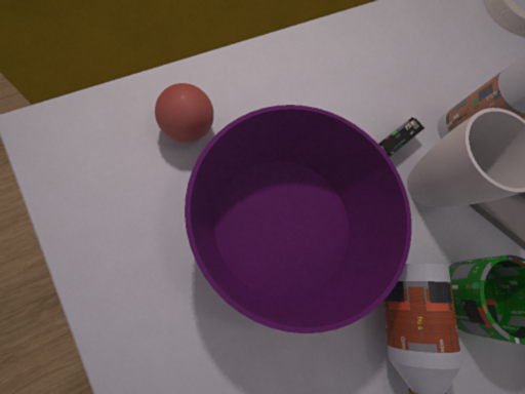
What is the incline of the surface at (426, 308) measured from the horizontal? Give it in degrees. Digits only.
22
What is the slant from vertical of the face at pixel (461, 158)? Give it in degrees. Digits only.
1
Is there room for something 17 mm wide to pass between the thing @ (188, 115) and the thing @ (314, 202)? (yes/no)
yes
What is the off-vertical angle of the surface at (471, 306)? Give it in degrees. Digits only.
1
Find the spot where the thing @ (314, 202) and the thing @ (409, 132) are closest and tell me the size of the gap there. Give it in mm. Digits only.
55
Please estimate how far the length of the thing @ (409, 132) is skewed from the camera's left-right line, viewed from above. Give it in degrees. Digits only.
39
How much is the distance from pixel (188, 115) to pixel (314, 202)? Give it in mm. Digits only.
153
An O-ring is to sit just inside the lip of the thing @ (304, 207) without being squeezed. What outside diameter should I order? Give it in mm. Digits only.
178
